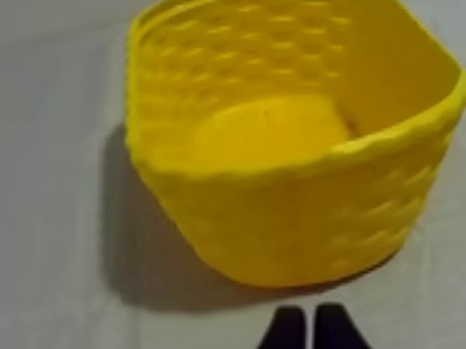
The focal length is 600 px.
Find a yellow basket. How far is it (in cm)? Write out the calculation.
Pixel: (286, 204)
Edges: (125, 130), (454, 130)
Size in the image = 454 - 125 = 329 px
True size ≈ 17.6 cm
Distance = focal length · true size / size in the image = 600 · 17.6 / 329 = 32.1 cm
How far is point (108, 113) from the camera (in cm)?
52.7
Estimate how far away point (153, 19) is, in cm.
41.8
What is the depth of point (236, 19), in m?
0.458
